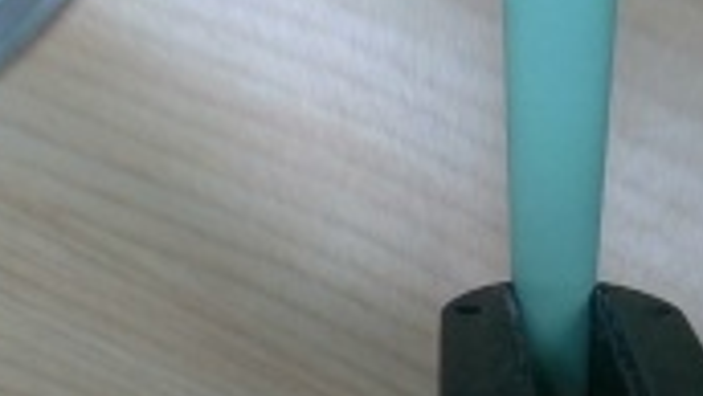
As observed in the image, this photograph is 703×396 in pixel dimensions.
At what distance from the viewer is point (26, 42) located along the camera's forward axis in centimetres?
16.1

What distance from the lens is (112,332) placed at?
15.3cm

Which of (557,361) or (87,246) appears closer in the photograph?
(557,361)

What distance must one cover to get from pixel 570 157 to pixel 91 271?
9.6 cm

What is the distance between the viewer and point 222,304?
15.0 centimetres

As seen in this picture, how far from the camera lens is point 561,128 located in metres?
0.08

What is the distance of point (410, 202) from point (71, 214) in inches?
2.24

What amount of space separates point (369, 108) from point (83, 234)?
0.05 metres

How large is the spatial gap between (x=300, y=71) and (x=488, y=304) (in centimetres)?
6.6

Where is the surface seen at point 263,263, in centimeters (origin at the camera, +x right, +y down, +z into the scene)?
(-1.4, 1.1, 15.0)

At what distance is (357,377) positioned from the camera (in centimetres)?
14.5

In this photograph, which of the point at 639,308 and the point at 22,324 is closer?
the point at 639,308

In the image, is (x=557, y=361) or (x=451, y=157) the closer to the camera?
(x=557, y=361)

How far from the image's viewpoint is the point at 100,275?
15.4cm

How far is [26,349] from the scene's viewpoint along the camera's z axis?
155 millimetres

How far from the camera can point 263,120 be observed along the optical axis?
0.15 m

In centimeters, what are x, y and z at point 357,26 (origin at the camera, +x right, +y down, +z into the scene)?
(0.2, -2.8, 15.1)

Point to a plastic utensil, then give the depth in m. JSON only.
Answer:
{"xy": [561, 59], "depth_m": 0.080}
